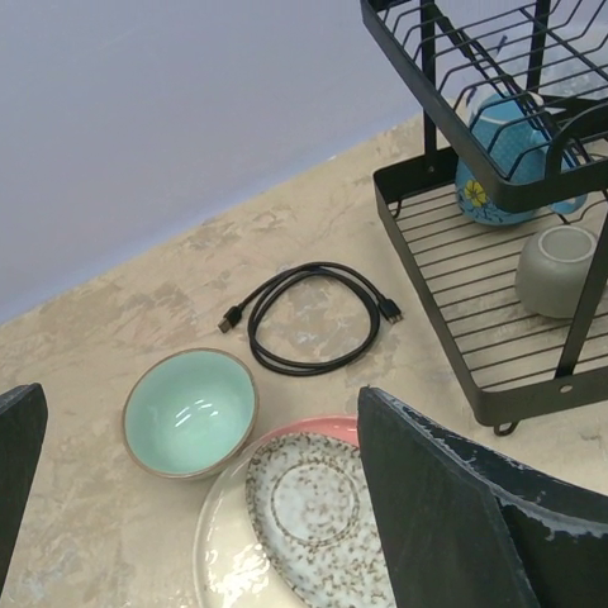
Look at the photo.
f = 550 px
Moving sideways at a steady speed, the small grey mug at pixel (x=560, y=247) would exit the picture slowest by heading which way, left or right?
left
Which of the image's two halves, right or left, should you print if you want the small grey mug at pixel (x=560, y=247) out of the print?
left
